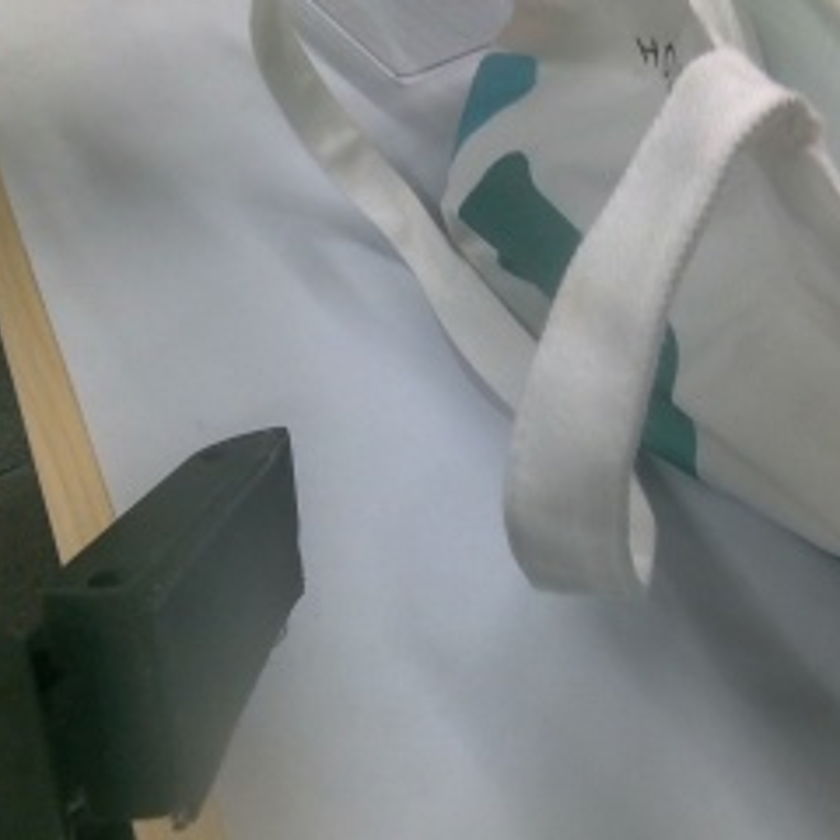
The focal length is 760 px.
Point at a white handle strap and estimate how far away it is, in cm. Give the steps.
Position in the image: (582, 411)
Edges: (546, 582), (746, 59)
Size in pixels = sqrt((746 - 546)**2 + (582 - 59)**2) = 560 px
Actual size ~ 9.4 cm
Distance from the camera = focal length * actual size / size in pixels = 760 * 9.4 / 560 = 12.8 cm
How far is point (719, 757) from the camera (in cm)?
19.7
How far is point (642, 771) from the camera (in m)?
0.20
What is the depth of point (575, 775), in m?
0.20
